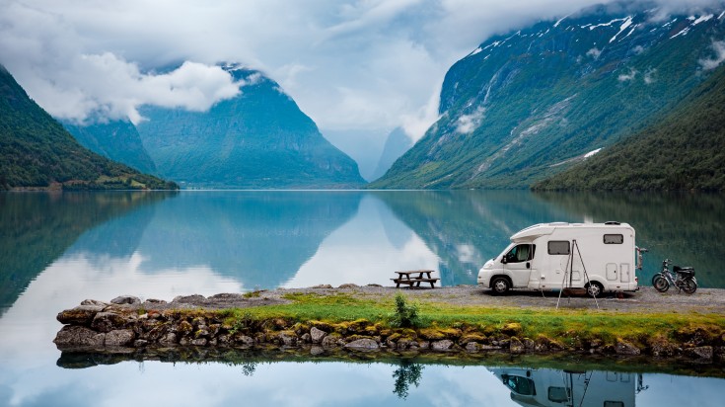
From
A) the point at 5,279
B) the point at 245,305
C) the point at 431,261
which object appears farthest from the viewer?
the point at 431,261

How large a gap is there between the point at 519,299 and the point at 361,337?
929cm

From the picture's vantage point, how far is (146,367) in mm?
22828

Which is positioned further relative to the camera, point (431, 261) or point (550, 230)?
point (431, 261)

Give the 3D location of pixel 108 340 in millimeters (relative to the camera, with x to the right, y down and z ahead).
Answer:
(-10452, 5633, 25547)

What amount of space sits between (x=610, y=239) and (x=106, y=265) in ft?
134

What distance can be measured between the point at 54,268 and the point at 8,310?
57.5 ft

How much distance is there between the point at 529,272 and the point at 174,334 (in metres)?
17.1

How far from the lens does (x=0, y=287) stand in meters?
39.9

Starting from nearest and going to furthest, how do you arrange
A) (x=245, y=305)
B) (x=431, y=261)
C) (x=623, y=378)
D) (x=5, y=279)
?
(x=623, y=378), (x=245, y=305), (x=5, y=279), (x=431, y=261)

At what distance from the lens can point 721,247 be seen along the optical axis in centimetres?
5566

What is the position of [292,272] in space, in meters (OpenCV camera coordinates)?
(-5.79, 5.66, 51.19)

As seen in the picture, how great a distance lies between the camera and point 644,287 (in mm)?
33219

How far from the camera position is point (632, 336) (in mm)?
23156

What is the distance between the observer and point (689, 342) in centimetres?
2269

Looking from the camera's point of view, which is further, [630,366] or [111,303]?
[111,303]

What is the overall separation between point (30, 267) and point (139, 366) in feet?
106

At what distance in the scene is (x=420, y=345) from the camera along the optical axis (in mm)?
24281

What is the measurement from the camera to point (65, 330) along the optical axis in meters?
26.3

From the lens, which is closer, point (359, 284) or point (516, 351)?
point (516, 351)

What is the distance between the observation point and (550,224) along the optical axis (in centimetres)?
3031

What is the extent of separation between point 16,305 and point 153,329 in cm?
1317

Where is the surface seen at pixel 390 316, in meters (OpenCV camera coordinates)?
(1.15, 4.69, 25.73)
